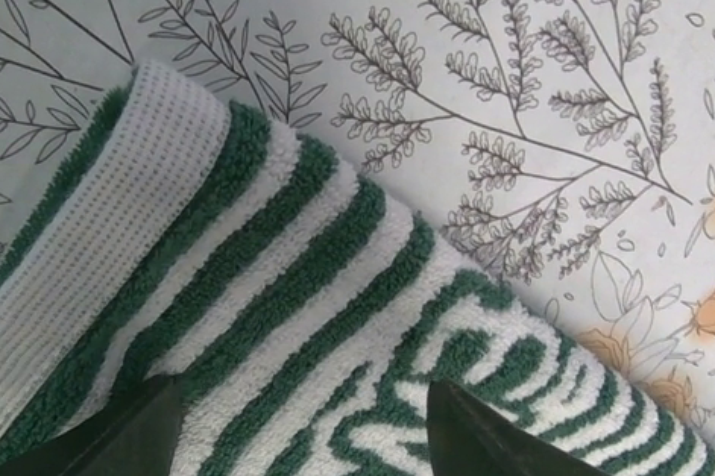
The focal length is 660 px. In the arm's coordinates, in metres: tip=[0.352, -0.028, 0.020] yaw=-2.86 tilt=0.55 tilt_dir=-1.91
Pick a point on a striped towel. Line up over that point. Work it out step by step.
Striped towel: at (217, 263)
Spot straight below the gripper: (293, 379)
Error right in the picture ≈ -0.016 m
Error up in the picture ≈ 0.034 m
Picture right, in the arm's axes = (cos(yaw), sin(yaw)) = (cos(-2.86), sin(-2.86)) = (-0.961, -0.278)
Picture up, in the arm's axes = (-sin(yaw), cos(yaw)) = (0.278, -0.961)
Move = error right × picture right + error up × picture up = -0.016 × (-0.961, -0.278) + 0.034 × (0.278, -0.961) = (0.025, -0.028) m
Goal = tip + move = (0.352, -0.028) + (0.025, -0.028) = (0.377, -0.056) m
Distance to move = √(0.025² + (-0.028)²) = 0.038 m
Already lined up (within 0.02 m)? 0.038 ≥ 0.02, so no
